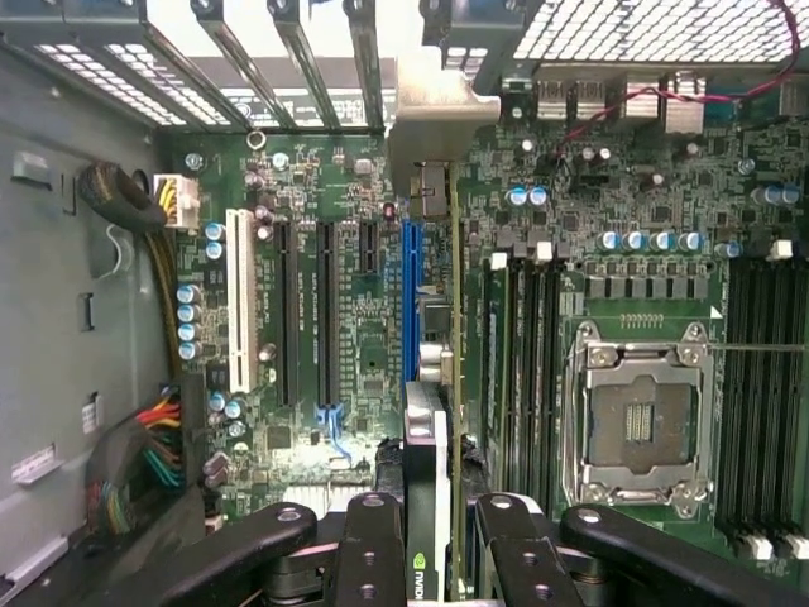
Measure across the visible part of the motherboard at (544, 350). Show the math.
Real span ≈ 30.6 cm
Opposite edges: (183, 350), (799, 350)
Span in pixels = 799 - 183 = 616 px
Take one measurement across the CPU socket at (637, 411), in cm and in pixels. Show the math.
Real span ≈ 8.4 cm
Opposite edges: (637, 503), (638, 341)
Span in pixels = √((638 - 637)² + (503 - 341)²) = 162 px
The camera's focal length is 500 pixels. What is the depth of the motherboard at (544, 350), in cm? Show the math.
Distance from the camera = focal length × real span / span in pixels = 500 × 30.6 / 616 = 24.8 cm
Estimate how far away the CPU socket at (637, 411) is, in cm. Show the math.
Distance from the camera = focal length × real span / span in pixels = 500 × 8.4 / 162 = 25.9 cm
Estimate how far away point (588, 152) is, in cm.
22.9
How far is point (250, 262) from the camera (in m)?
0.23
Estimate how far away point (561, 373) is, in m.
0.25
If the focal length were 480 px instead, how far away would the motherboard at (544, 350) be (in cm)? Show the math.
Distance from the camera = focal length × real span / span in pixels = 480 × 30.6 / 616 = 23.8 cm
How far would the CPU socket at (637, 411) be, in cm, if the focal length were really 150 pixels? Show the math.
Distance from the camera = focal length × real span / span in pixels = 150 × 8.4 / 162 = 7.8 cm
